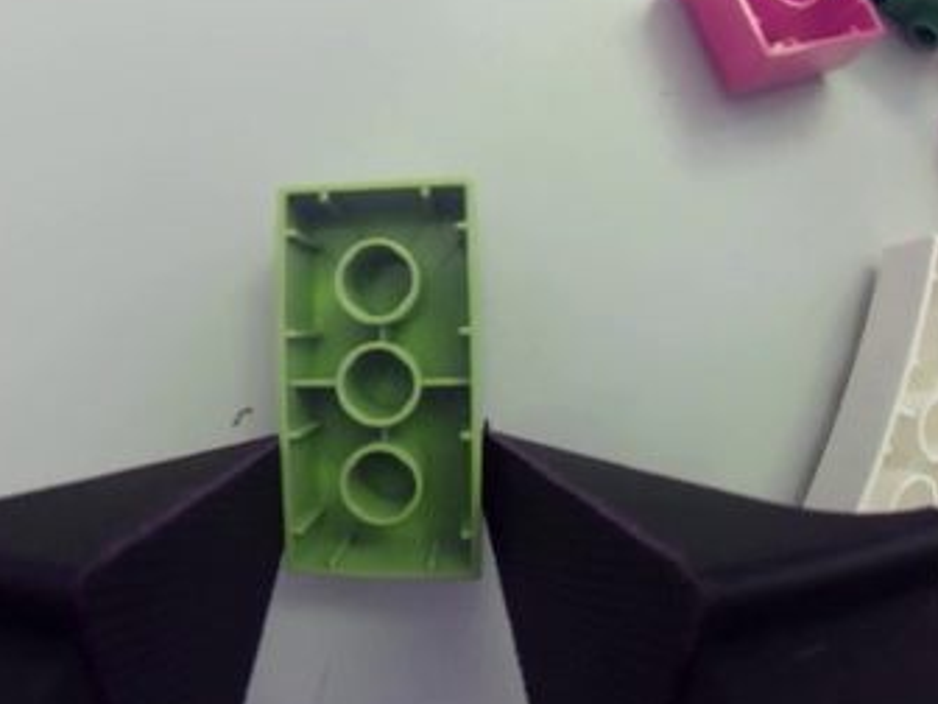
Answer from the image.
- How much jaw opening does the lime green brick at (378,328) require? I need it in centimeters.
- Around 3.0 centimeters across.
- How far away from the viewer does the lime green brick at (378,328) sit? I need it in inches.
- Roughly 3.9 inches.
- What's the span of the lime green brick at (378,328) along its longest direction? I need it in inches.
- Approximately 2.4 inches.
